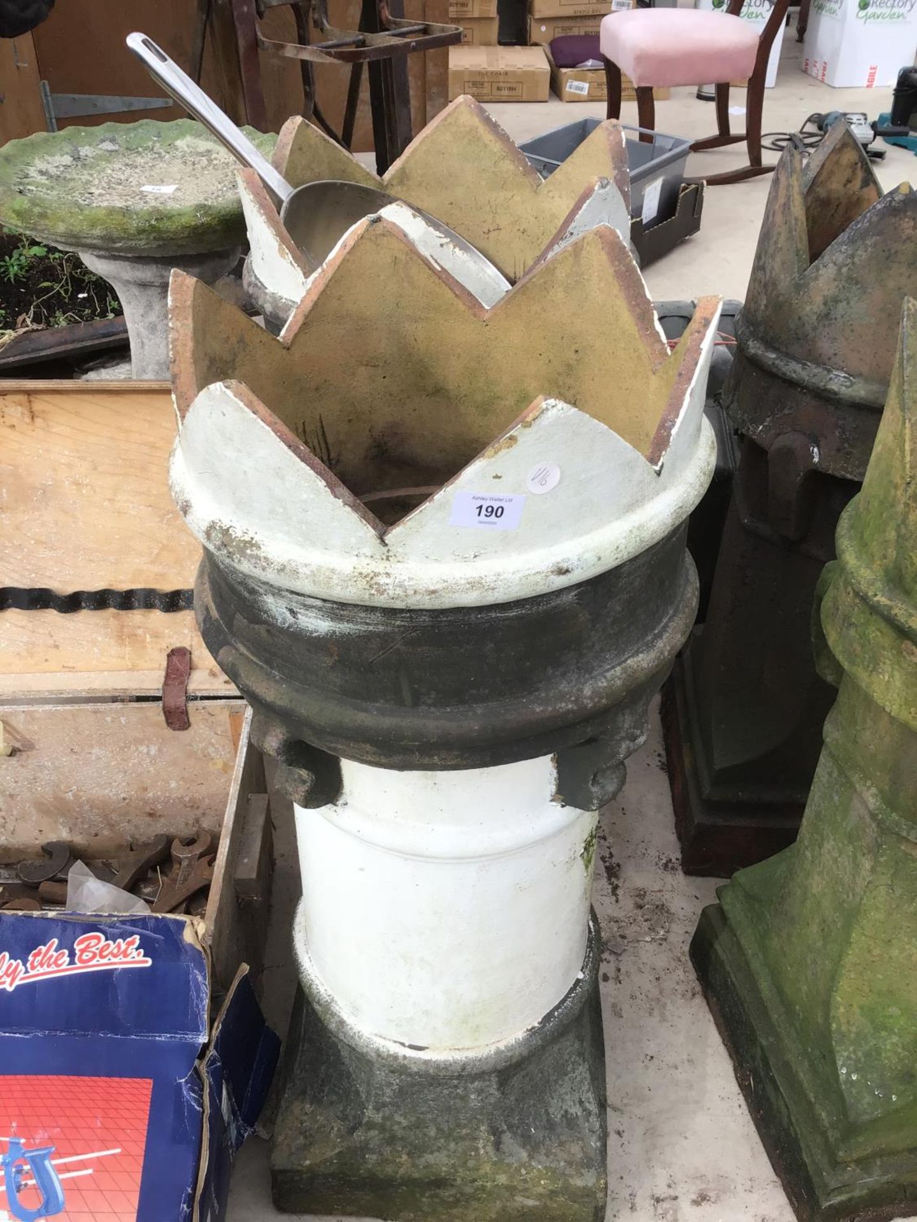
**Question:** Give your best guess for how wide the metal scoop handle is. Give it in metres.
**Answer:** 0.03

**Question:** Who's farther from the camera here, the grey plastic crate at (639,159) or the cardboard box at (591,84)?
**Answer:** cardboard box

